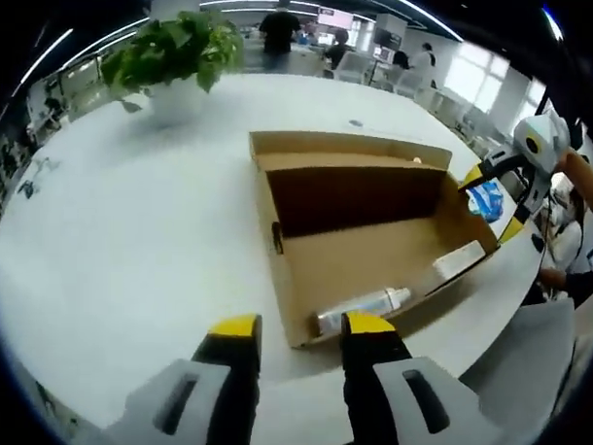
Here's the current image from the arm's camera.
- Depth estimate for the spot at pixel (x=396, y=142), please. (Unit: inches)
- 14.8 inches
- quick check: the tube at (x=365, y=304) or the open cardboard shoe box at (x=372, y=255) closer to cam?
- the tube
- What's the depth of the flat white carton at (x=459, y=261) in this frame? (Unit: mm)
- 183 millimeters
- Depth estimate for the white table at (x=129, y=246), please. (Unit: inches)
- 8.3 inches
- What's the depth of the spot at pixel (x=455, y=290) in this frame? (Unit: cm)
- 22.9 centimeters
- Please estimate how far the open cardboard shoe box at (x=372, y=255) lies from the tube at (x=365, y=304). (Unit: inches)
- 3.3 inches
